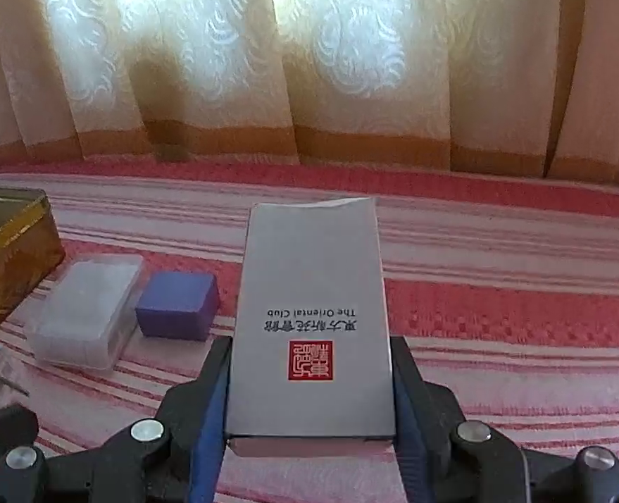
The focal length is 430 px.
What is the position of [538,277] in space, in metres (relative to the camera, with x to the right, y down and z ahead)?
(0.154, 0.018, 0.262)

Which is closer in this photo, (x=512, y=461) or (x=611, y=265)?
(x=512, y=461)

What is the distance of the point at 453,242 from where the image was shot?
0.983ft

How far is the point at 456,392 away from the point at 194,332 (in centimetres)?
13.6

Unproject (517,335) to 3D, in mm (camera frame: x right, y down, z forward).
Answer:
(116, 48, 220)

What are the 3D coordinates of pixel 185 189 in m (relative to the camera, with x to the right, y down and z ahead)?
(-0.114, -0.057, 0.383)

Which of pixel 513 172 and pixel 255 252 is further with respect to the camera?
pixel 513 172

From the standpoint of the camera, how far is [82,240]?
312mm

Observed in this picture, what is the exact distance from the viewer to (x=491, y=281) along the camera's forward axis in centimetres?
26.2

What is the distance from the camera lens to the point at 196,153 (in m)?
0.44

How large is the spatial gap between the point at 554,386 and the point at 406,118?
0.899 feet

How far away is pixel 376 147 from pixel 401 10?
13.5 cm

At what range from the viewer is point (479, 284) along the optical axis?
0.26m

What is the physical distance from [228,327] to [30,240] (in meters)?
0.15

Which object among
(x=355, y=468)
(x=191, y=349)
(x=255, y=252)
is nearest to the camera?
(x=255, y=252)

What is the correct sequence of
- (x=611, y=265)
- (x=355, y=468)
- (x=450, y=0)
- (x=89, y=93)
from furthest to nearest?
(x=89, y=93) → (x=450, y=0) → (x=611, y=265) → (x=355, y=468)

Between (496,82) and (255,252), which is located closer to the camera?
(255,252)

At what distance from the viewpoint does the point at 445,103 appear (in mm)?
366

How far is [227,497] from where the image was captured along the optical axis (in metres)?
0.15

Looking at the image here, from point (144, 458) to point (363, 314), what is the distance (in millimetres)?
65

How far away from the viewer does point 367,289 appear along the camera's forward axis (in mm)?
115

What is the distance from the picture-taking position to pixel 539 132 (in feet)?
1.20

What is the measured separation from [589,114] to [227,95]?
0.35 m
